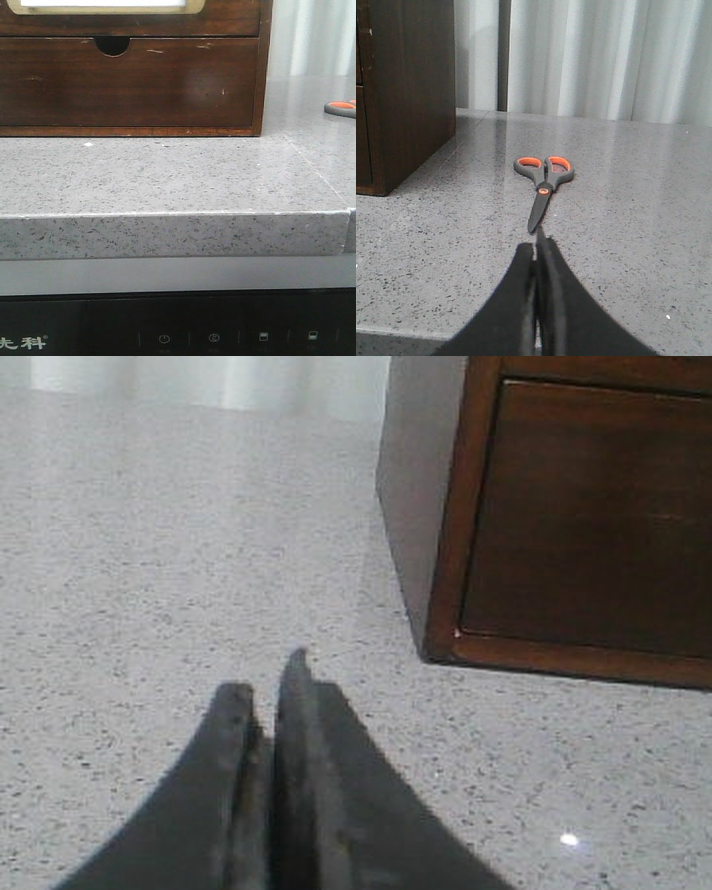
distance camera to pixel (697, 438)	35 centimetres
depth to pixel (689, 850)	30 centimetres
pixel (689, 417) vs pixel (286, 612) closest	pixel (689, 417)
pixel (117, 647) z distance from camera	36 centimetres
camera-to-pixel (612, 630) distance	38 centimetres
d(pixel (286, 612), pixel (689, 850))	19 centimetres
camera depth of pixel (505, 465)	35 centimetres
